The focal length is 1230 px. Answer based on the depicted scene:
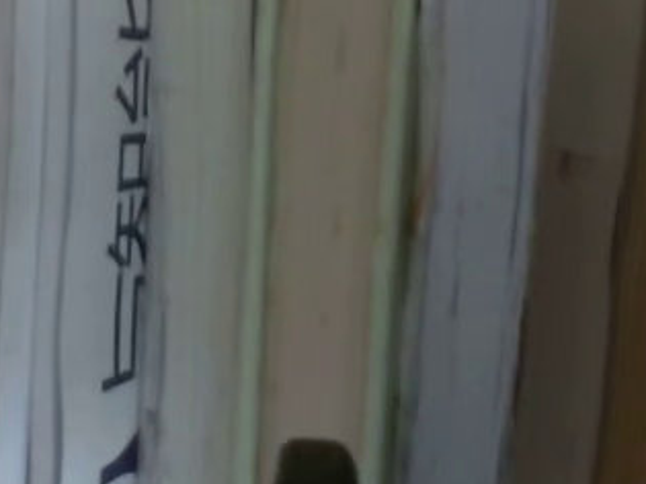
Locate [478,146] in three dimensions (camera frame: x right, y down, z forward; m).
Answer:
(0.020, -0.012, 0.159)

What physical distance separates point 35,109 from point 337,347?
51 mm

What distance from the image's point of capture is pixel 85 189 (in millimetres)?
152

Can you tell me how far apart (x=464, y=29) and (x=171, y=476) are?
73 millimetres

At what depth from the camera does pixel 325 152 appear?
0.162 m

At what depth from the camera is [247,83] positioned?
6.39 inches

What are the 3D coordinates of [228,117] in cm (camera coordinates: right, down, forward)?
(-1.3, -1.7, 16.4)

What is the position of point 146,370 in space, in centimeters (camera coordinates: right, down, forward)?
(-2.5, 1.8, 17.2)

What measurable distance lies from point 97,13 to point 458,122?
47 mm

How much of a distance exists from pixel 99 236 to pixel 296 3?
0.129ft

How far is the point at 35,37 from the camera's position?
0.463 feet

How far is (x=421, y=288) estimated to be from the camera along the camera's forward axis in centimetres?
16.4

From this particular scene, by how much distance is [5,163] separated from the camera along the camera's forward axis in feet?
0.461

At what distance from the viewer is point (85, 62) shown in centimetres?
14.9

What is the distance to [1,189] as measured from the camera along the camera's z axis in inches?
5.53

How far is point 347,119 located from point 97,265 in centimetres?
3.7

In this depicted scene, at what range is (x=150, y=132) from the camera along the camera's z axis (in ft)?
0.547
